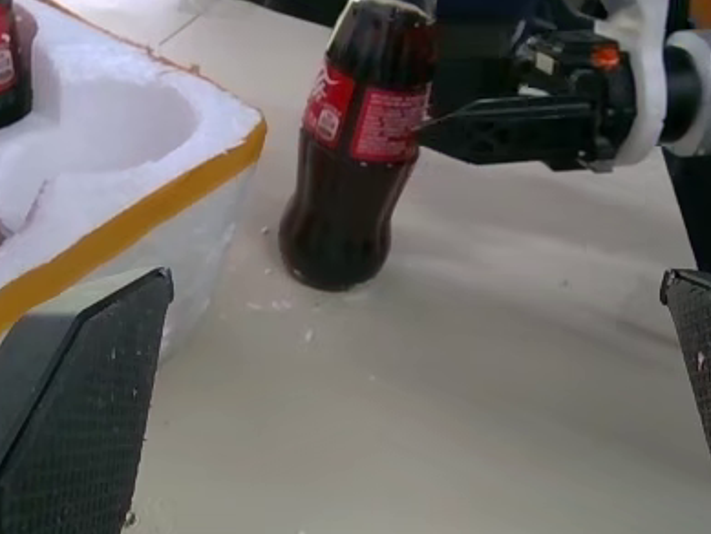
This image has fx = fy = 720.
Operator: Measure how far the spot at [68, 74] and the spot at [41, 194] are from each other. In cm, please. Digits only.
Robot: 9.1
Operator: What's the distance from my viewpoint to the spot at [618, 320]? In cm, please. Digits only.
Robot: 38.5
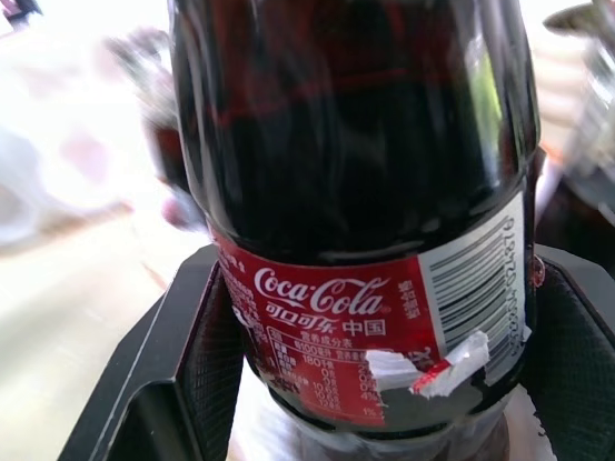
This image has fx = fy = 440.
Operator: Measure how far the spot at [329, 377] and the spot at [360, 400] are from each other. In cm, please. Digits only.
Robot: 0.6
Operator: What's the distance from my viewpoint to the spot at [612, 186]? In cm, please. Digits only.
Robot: 11.5
